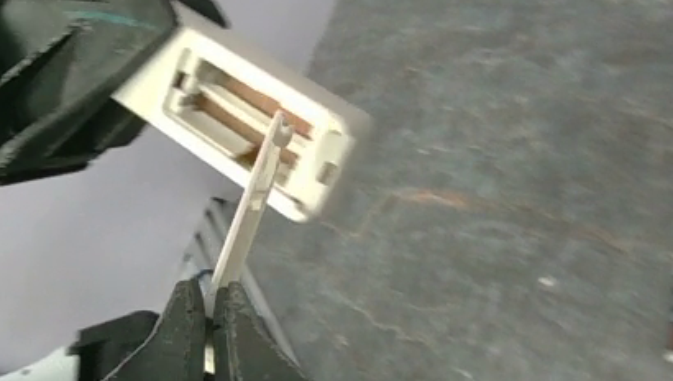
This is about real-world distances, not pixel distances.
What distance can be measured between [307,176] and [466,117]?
255 mm

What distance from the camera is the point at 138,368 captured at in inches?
3.67

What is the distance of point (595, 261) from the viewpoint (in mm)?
333

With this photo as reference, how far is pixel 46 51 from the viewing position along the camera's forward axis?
0.727 feet

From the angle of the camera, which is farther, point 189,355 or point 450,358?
point 450,358

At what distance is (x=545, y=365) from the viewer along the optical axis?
0.34 metres

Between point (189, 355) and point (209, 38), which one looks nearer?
point (189, 355)

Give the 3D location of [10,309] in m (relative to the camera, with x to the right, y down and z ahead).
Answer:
(-0.360, 0.132, 0.735)

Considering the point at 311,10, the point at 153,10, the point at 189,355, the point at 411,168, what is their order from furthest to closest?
the point at 311,10
the point at 411,168
the point at 153,10
the point at 189,355

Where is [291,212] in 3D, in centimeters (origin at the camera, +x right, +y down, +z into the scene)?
(-1.4, 0.7, 20.7)

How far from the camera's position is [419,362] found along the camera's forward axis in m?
0.41

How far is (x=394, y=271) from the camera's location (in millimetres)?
454

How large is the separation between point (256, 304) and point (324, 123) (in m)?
0.43

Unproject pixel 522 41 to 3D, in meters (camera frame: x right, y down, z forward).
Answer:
(0.101, -0.082, 0.419)

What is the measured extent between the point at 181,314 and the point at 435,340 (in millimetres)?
303

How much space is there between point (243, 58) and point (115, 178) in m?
0.56

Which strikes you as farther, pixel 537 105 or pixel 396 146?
pixel 396 146

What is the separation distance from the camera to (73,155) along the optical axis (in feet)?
0.84

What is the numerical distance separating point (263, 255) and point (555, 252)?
31.7 cm

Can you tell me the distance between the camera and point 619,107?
1.144 ft

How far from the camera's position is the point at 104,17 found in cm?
21.5

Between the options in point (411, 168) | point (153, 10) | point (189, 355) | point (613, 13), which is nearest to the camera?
point (189, 355)

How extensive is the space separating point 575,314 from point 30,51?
0.831 ft
